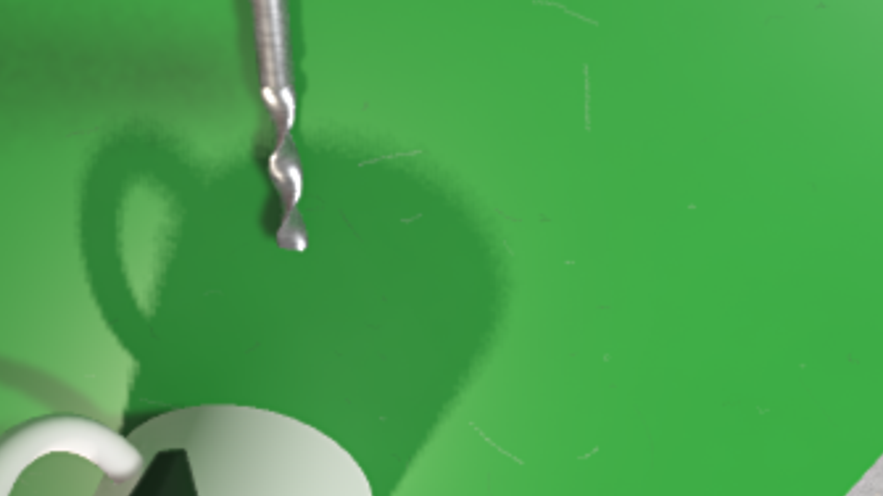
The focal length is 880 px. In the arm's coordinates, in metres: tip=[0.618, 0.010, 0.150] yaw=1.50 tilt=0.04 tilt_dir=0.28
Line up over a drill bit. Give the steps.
Drill bit: at (275, 64)
Going straight down, the gripper lands at: (544, 70)
Error right in the image ~ -0.060 m
Error up in the image ~ 0.004 m
Image right, in the arm's axes = (cos(yaw), sin(yaw)) = (cos(1.50), sin(1.50)) = (0.071, 0.997)
Image up, in the arm's axes = (-sin(yaw), cos(yaw)) = (-0.997, 0.071)
Move = error right * image right + error up * image up = -0.060 * (0.071, 0.997) + 0.004 * (-0.997, 0.071) = (-0.008, -0.060) m
Target = tip + move = (0.618, 0.010) + (-0.008, -0.060) = (0.610, -0.050) m
Length of the move = sqrt((-0.008)**2 + (-0.060)**2) = 0.061 m
Lined up before moving (within 0.02 m)? 0.061 >= 0.02, so no
